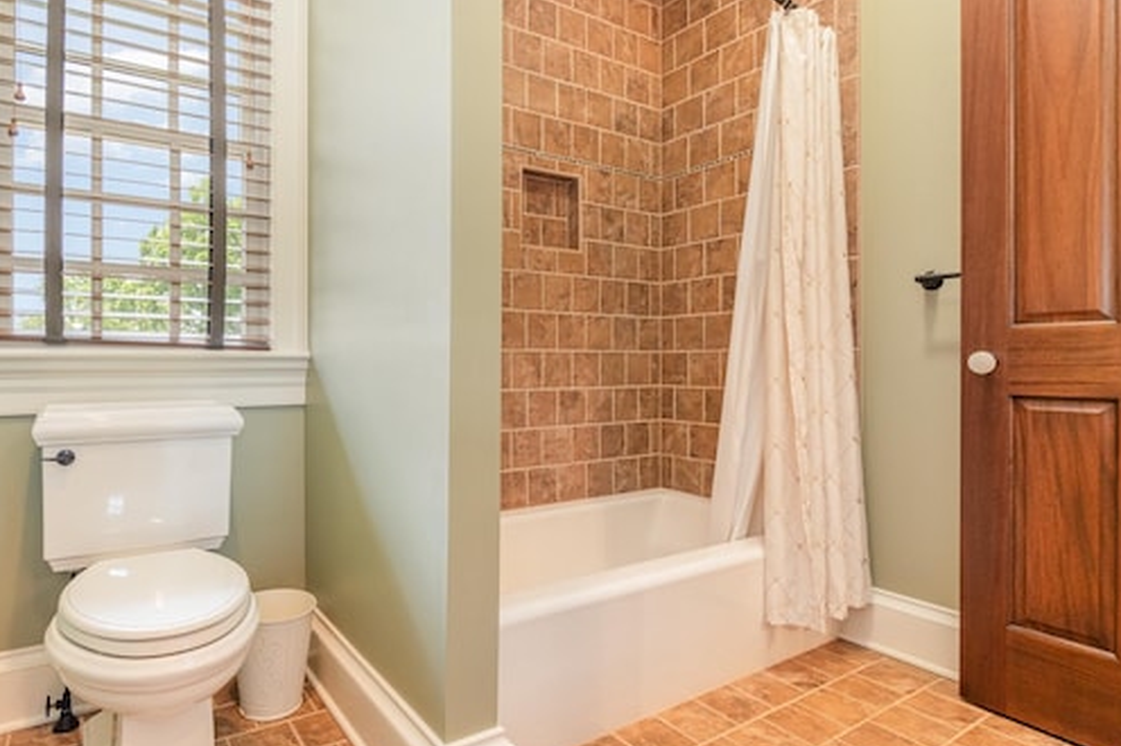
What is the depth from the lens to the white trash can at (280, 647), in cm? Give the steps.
Opposite edges: (285, 587), (264, 722)
True size across the line of sight ~ 36.8 cm
Apparent size = sqrt((285 - 264)**2 + (722 - 587)**2) = 137 px
Focal length ~ 660 px
Distance = focal length * true size / apparent size = 660 * 36.8 / 137 = 177.3 cm
